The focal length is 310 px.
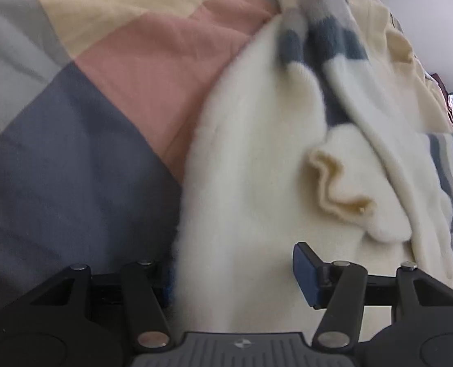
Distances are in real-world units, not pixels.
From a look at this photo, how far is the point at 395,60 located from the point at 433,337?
55.5 cm

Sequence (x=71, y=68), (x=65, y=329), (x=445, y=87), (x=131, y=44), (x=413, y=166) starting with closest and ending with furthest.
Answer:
(x=65, y=329) → (x=71, y=68) → (x=131, y=44) → (x=413, y=166) → (x=445, y=87)

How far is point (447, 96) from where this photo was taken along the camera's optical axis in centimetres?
171.2

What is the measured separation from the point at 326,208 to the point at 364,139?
105 mm

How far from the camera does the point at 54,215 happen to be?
11.6 cm

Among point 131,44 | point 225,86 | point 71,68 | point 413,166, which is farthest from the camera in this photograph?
point 413,166

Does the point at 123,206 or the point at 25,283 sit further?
the point at 123,206

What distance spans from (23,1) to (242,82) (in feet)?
0.446

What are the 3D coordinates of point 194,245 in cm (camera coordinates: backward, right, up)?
(-13.3, -1.4, -2.7)

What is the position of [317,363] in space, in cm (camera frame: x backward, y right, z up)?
(-5.2, 1.7, -3.6)

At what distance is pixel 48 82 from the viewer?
0.122 meters

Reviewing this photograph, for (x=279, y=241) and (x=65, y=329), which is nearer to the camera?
(x=65, y=329)

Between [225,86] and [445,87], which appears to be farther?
[445,87]

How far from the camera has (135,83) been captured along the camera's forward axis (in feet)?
0.513

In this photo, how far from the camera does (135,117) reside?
15.4cm

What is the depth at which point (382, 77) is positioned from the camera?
42.6 centimetres

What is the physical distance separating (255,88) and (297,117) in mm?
35

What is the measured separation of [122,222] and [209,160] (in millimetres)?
52

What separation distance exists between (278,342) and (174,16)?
0.182 meters

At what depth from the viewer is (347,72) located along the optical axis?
262 mm

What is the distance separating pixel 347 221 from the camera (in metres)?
0.194

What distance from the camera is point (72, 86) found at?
0.132m

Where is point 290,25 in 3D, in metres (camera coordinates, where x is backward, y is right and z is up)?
(-0.228, 0.052, 0.131)
